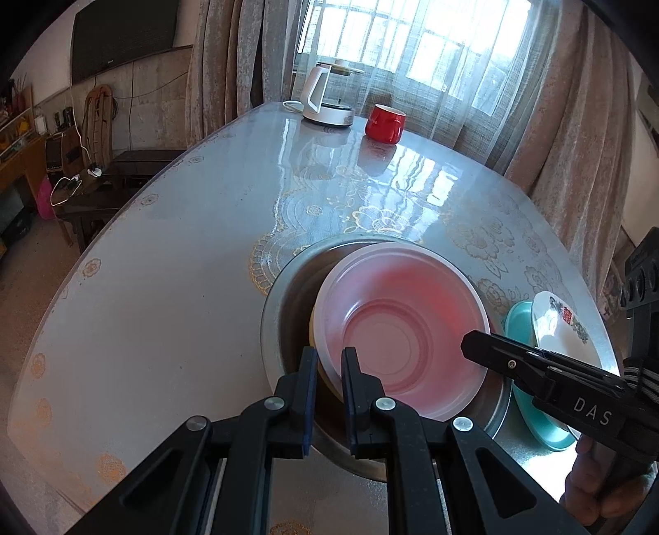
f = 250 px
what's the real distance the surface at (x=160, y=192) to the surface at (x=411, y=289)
roughly 0.320m

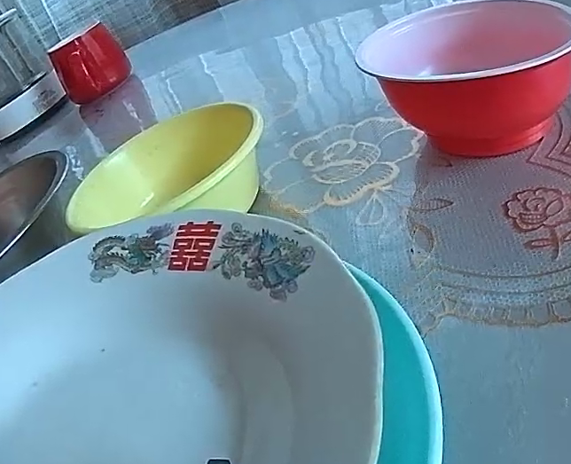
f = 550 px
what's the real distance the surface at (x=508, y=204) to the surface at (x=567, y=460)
roughly 0.121m

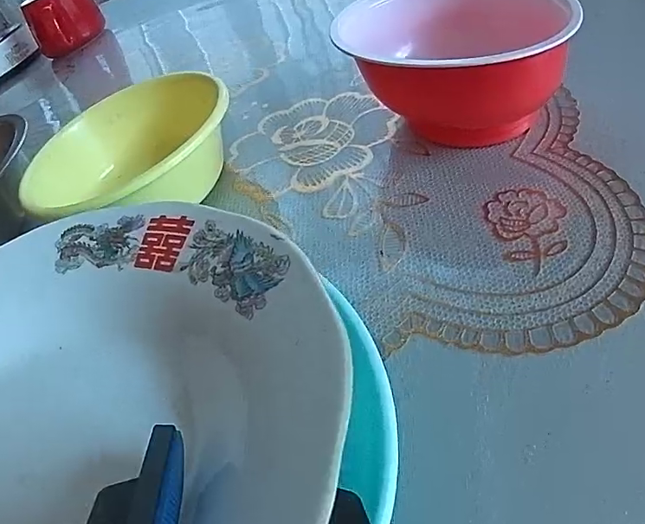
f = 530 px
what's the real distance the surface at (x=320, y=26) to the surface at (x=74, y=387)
roughly 0.327m

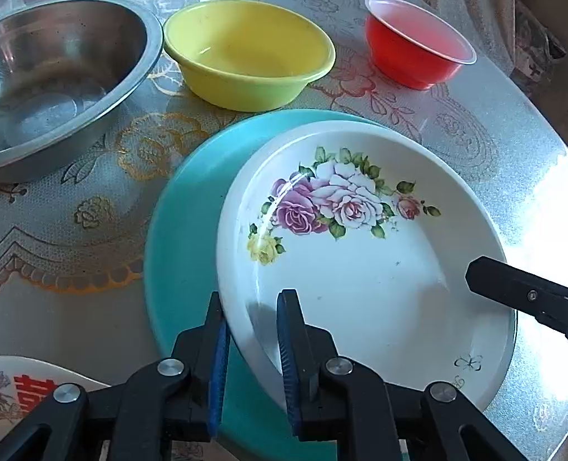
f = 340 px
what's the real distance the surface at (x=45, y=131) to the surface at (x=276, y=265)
roughly 0.168m

